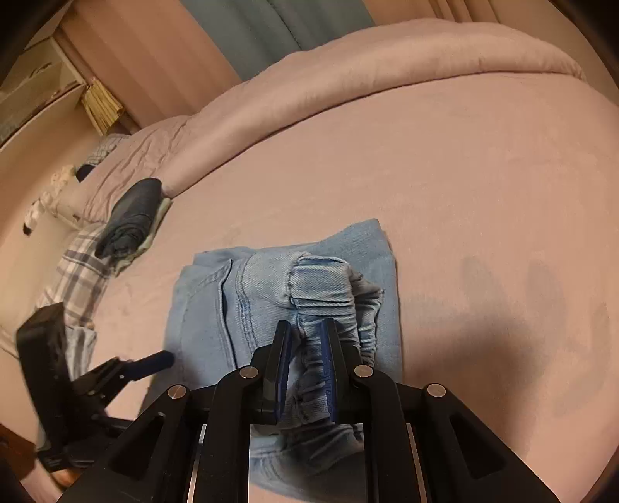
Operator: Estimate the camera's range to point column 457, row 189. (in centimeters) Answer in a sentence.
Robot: Measured from the camera, point column 457, row 189 is 16.6 centimeters away.
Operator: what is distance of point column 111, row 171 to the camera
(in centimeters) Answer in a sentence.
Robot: From the lens, point column 111, row 171 is about 67.2 centimeters away.
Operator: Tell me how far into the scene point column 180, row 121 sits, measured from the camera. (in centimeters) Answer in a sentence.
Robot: The estimated depth of point column 180, row 121 from the camera is 89.4 centimeters.
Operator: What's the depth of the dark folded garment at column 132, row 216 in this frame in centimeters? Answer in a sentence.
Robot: The distance from the camera to the dark folded garment at column 132, row 216 is 43.9 centimeters.
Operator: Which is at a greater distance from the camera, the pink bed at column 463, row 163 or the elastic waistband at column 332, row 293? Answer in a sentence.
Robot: Out of the pink bed at column 463, row 163 and the elastic waistband at column 332, row 293, the one further from the camera is the pink bed.
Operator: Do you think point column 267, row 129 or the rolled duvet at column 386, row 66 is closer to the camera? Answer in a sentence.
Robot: When point column 267, row 129 and the rolled duvet at column 386, row 66 are compared by distance to the camera, the closer is the rolled duvet at column 386, row 66.
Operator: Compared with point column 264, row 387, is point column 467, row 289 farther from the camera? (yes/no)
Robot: Yes
